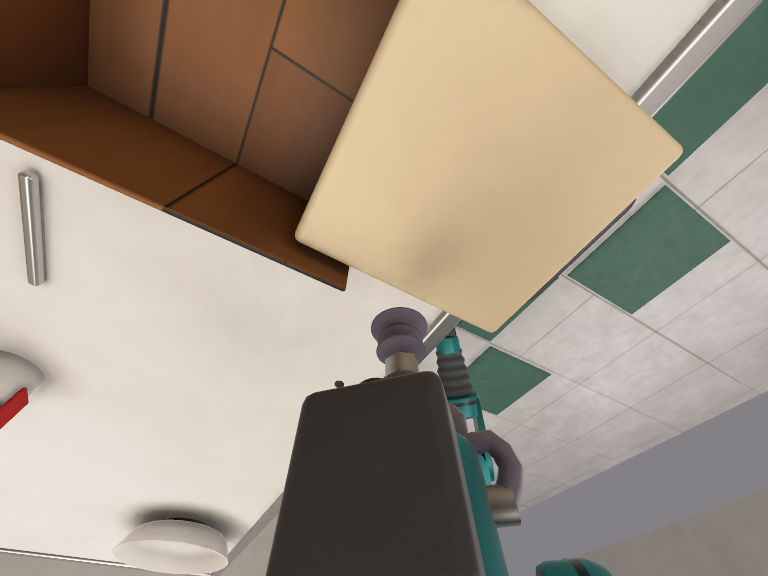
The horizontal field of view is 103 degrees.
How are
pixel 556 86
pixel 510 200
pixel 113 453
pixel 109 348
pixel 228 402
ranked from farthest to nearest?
pixel 113 453, pixel 228 402, pixel 109 348, pixel 510 200, pixel 556 86

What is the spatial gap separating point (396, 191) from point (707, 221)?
157.0 centimetres

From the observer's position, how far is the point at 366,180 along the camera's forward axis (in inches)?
5.26

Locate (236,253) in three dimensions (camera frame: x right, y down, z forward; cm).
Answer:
(-11.5, -2.7, 23.6)

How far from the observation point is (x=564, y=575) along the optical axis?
0.348 m

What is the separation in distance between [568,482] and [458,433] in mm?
3072

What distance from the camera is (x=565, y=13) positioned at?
0.521 ft

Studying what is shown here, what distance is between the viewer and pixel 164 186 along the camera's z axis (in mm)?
138

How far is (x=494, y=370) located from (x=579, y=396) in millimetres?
594

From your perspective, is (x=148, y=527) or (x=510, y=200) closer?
(x=510, y=200)

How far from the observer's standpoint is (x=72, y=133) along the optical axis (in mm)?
132

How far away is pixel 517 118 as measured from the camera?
121mm

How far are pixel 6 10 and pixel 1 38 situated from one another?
1.1 centimetres

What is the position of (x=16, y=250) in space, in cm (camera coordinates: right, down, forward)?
(-28.0, -2.9, 23.2)

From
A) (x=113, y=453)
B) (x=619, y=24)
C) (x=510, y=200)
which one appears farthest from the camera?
(x=113, y=453)

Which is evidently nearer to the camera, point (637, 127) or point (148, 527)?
point (637, 127)

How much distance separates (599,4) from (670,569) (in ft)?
14.863

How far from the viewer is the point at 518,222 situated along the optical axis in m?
0.146

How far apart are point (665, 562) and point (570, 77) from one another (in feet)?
14.925

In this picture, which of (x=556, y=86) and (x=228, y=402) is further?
(x=228, y=402)

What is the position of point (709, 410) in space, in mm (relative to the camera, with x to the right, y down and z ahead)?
(1971, 742, 1843)

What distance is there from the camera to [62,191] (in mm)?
207

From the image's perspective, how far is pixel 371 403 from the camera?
6.2 cm
